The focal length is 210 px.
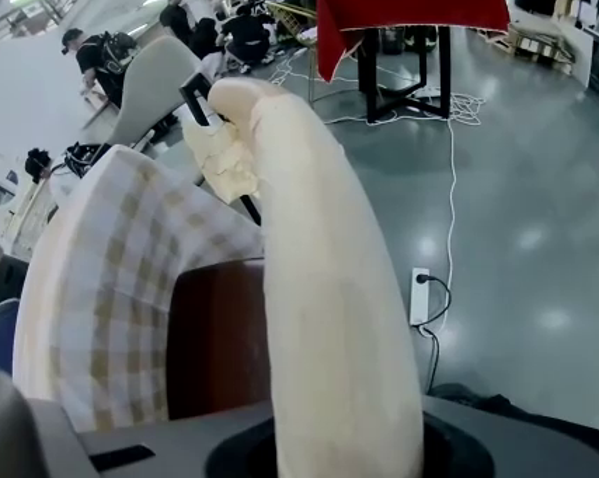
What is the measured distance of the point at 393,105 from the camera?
3.778ft

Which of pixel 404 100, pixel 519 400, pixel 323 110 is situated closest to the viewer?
pixel 519 400

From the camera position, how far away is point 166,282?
0.345 metres

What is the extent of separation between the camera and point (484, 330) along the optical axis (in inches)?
18.74

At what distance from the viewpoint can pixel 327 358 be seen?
2.22 inches

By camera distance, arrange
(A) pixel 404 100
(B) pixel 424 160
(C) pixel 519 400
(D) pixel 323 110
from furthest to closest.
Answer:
(D) pixel 323 110
(A) pixel 404 100
(B) pixel 424 160
(C) pixel 519 400

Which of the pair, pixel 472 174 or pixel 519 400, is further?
pixel 472 174

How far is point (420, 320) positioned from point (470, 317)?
0.184m

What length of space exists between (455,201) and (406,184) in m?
0.223

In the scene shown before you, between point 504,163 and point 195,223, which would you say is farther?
point 504,163

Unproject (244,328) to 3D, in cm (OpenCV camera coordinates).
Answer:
(-9.7, 14.6, 34.1)

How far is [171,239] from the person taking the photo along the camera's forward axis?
38.0 centimetres

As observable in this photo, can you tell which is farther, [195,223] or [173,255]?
[195,223]

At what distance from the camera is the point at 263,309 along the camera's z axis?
34.9 centimetres

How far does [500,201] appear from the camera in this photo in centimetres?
67.3

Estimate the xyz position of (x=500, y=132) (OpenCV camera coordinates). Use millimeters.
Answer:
(1084, -698, 868)

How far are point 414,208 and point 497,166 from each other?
0.540m

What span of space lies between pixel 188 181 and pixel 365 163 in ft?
2.695

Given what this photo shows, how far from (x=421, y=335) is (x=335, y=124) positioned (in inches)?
48.67

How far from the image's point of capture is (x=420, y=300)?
23.15 inches

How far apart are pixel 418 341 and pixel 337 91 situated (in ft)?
5.643

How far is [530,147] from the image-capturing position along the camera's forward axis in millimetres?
759

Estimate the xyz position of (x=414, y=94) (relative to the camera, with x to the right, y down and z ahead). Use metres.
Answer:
(0.682, -0.992, 1.185)
